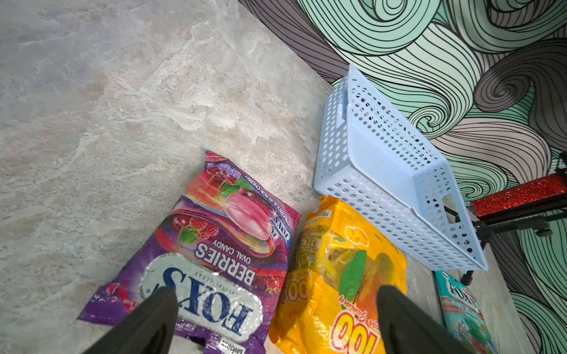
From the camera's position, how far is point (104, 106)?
19.5 centimetres

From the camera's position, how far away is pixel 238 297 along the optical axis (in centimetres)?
16.4

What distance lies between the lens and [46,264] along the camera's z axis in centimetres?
13.2

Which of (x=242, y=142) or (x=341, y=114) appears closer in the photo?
(x=242, y=142)

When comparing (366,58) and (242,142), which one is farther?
(366,58)

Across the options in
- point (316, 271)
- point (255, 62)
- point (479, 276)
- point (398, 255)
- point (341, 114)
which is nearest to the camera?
point (316, 271)

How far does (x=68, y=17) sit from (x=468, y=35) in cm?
66.2

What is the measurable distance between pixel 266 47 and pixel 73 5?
0.28 m

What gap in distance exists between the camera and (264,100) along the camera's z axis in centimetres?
34.0

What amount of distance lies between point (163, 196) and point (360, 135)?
1.424ft

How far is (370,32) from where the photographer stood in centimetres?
46.7

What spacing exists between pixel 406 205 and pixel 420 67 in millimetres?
377

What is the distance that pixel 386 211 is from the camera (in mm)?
314

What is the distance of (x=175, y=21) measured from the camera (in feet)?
0.98

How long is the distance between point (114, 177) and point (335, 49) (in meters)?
0.51

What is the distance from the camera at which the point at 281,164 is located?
0.30 metres

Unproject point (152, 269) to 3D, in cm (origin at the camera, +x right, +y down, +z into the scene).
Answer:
(-9.2, 6.1, 14.2)

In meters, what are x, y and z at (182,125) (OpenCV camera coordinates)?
(-0.116, -0.056, 0.235)

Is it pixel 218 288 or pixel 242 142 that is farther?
pixel 242 142

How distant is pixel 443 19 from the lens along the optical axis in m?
0.43

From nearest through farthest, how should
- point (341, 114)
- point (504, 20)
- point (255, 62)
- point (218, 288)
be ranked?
point (218, 288)
point (341, 114)
point (255, 62)
point (504, 20)

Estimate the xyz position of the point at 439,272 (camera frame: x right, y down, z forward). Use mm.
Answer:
(305, 176, 419)

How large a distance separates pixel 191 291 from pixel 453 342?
148mm
